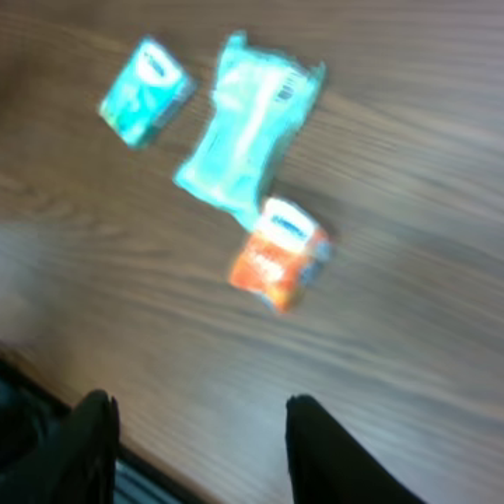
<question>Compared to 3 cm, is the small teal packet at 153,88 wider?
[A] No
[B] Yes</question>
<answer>[B] Yes</answer>
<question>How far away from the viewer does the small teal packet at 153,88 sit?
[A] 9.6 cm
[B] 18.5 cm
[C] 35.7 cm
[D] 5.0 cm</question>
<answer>[C] 35.7 cm</answer>
